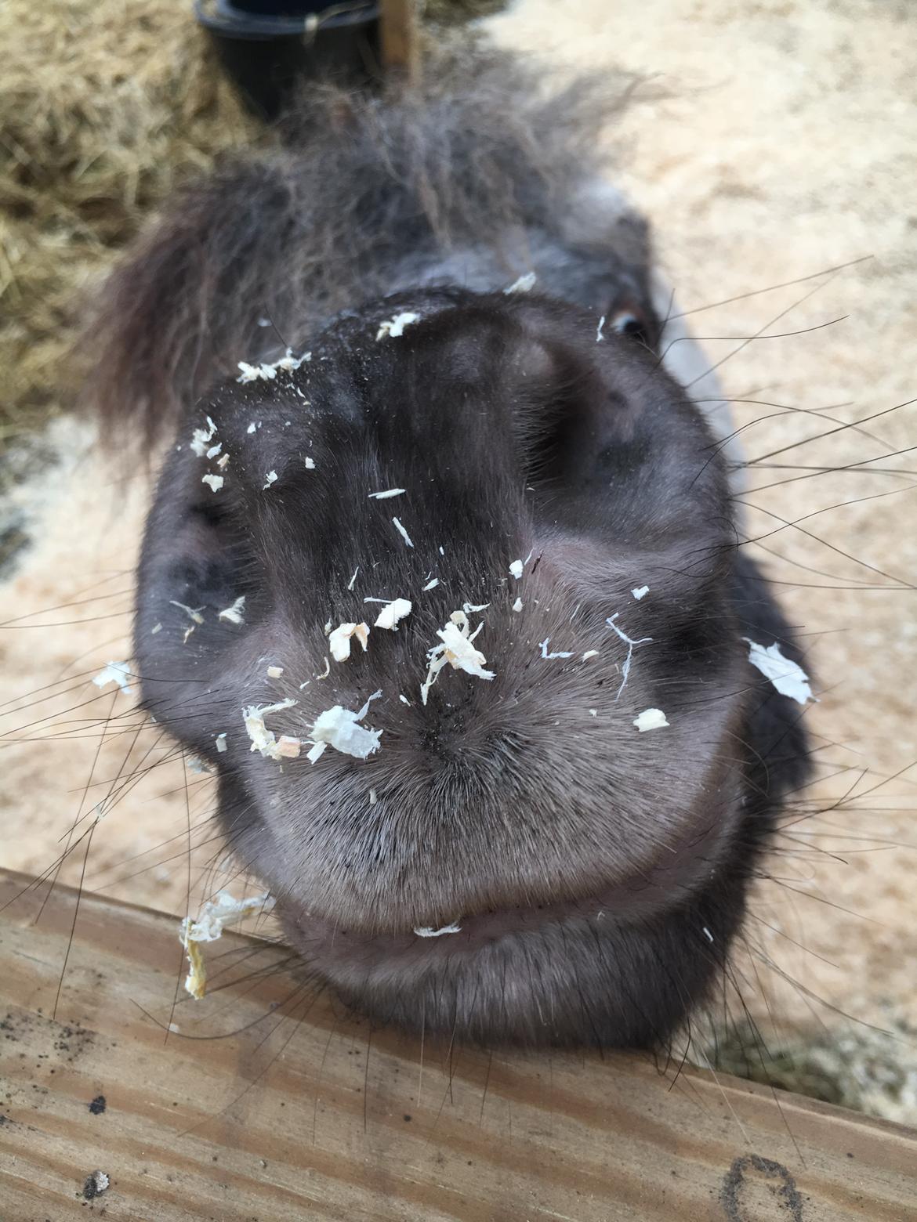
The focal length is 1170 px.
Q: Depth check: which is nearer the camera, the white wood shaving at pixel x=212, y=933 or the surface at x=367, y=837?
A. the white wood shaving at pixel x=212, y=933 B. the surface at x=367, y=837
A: B.
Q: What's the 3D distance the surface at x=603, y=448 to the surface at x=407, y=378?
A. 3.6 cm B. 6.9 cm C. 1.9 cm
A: A.
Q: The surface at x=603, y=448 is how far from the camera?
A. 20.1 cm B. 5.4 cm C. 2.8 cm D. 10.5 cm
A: A.
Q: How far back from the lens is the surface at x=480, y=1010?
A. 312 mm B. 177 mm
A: B.
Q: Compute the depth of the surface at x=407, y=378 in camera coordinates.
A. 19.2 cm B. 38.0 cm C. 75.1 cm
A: A.
